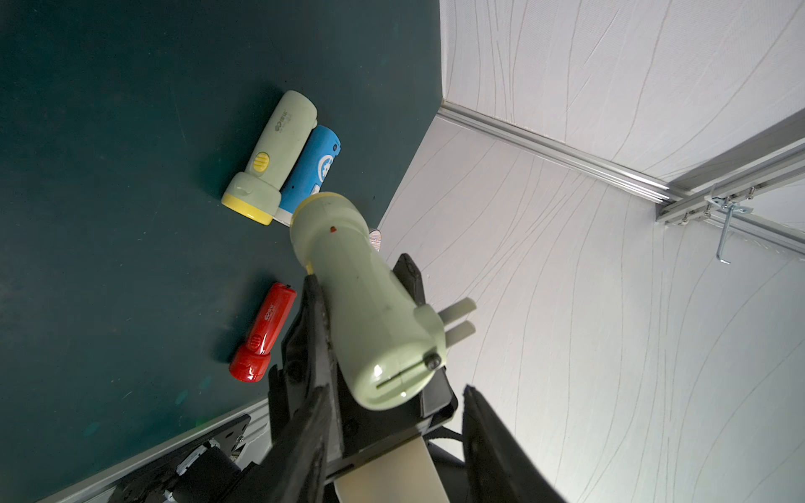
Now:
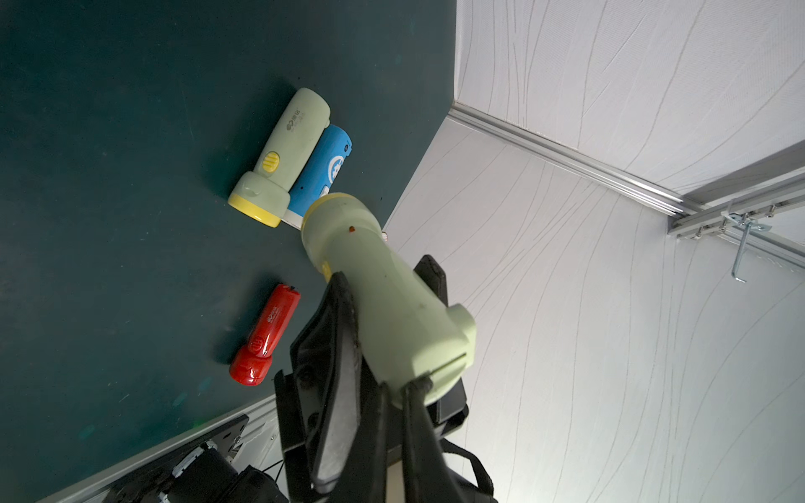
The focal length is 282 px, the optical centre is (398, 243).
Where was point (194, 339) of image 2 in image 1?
[194, 337]
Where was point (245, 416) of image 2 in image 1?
[247, 416]
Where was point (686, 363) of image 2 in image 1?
[678, 346]
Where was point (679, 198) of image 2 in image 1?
[666, 185]
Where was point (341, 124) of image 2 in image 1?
[328, 125]
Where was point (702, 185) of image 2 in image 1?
[686, 171]
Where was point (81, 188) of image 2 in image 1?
[81, 190]
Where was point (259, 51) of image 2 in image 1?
[245, 56]
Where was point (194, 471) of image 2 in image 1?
[198, 469]
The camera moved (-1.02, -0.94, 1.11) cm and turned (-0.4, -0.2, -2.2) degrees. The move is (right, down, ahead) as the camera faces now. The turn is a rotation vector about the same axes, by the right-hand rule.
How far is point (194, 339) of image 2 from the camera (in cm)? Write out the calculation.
Same point in image 1: (194, 337)
Lens distortion: small
Without the rotation = (194, 337) rotated by (0.4, 0.2, 2.2) degrees = (193, 327)
Parallax in y = 327 - 339 = -12 px
Pixels from centre = 327 - 243 = 84 px
Depth = (focal length * move down - pixels from centre * move ahead) / parallax = (282 * (-0.94) - 84 * 1.11) / (-12) = (-265.08 - 93.24) / (-12) = -358.32 / (-12) = 29.9 cm
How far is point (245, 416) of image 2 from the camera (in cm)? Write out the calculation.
Same point in image 1: (247, 416)
Lens distortion: small, but non-square pixels can throw off triangulation
Depth: about 47.0 cm
